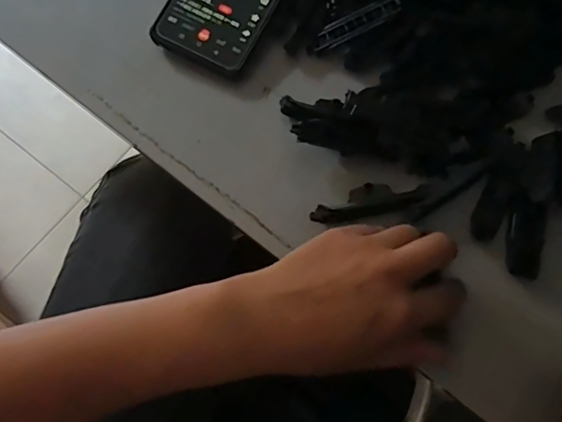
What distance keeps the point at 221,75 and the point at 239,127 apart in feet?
0.143

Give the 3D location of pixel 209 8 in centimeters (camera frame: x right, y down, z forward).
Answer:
(-5.6, -15.8, 37.8)

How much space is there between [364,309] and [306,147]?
0.142 metres

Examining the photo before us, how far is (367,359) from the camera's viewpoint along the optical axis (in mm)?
279

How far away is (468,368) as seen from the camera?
311mm

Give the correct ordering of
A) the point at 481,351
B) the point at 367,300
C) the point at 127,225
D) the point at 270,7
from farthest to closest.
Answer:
the point at 127,225 → the point at 270,7 → the point at 481,351 → the point at 367,300

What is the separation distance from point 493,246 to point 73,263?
0.374m

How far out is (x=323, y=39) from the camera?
1.229ft

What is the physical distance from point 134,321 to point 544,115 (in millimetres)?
315

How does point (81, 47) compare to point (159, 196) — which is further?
point (159, 196)

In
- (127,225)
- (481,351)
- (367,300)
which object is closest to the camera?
(367,300)

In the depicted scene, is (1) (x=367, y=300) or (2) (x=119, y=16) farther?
(2) (x=119, y=16)

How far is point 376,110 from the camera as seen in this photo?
34.0cm

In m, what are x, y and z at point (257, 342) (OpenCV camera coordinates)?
(-0.012, 0.068, 0.272)

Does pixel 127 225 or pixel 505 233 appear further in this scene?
pixel 127 225

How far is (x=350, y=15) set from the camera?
368mm

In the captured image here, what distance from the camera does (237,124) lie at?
0.372 metres

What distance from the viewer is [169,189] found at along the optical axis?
1.653 ft

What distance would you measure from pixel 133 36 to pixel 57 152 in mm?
734

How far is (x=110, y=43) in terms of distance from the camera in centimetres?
39.4

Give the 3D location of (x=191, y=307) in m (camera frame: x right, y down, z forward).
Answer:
(-0.048, 0.052, 0.280)

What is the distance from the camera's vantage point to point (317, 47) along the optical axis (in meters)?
0.376
